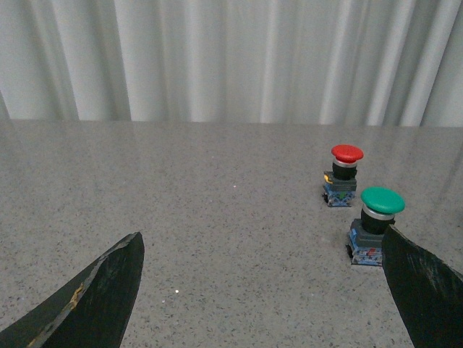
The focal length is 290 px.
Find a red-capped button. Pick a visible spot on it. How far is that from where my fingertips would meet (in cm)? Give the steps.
Where the fingertips would meet: pixel (256, 239), depth ≈ 10.2 cm
Red-capped button: pixel (348, 154), depth ≈ 34.8 cm
Ahead = object depth − fingertip depth = 34.8 − 10.2 = 24.6 cm
Right of the fingertips ≈ 13.2 cm
Down from the fingertips ≈ -5.1 cm
Distance = √(ahead² + right² + down²) = √(24.6² + 13.2² + (-5.1)²) = 28.4 cm
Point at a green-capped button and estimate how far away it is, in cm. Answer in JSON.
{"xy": [381, 199], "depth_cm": 26.4}
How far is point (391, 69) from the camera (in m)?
0.603
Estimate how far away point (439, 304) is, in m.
0.074
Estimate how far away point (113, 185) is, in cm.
42.0
